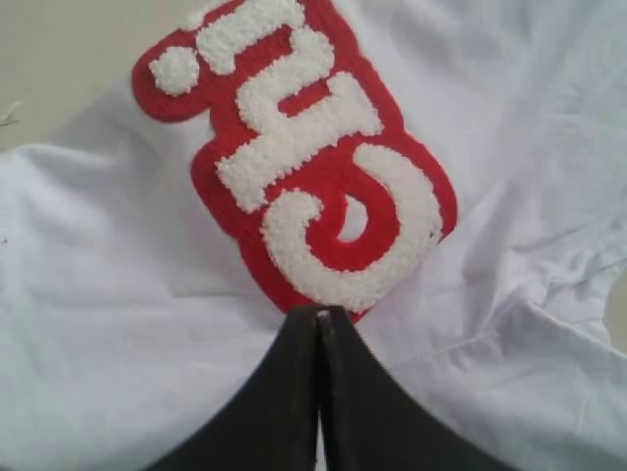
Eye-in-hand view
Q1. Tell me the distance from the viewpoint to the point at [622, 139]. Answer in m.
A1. Around 0.238 m.

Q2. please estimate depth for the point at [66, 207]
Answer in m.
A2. Around 0.221 m.

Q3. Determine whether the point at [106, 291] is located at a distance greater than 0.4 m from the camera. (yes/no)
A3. No.

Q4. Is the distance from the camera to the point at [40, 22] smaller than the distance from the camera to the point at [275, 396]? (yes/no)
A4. No.

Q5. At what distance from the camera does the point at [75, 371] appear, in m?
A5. Around 0.208 m.

